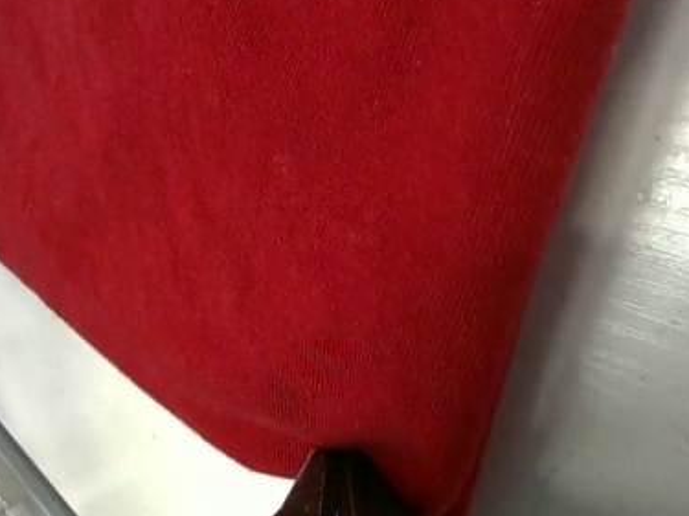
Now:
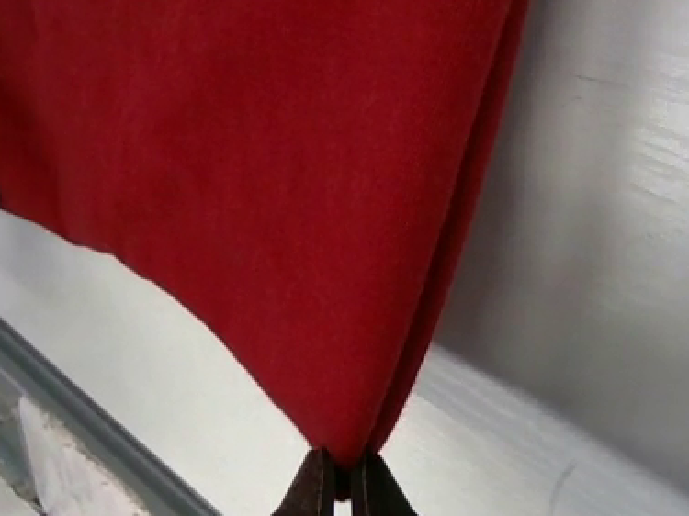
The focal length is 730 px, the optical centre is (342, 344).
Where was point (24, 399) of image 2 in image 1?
out of view
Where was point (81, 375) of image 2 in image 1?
out of view
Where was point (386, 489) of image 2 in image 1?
on the gripper
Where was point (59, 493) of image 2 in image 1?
out of view
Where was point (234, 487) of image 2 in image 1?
out of view
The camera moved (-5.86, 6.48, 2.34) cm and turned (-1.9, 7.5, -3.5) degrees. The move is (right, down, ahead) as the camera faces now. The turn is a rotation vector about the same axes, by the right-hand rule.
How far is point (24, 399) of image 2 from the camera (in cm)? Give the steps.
In image 1: out of view, so can't triangulate
Depth by eye: about 40.5 cm
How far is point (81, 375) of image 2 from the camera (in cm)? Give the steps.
In image 1: out of view, so can't triangulate
Depth by eye: about 35.1 cm
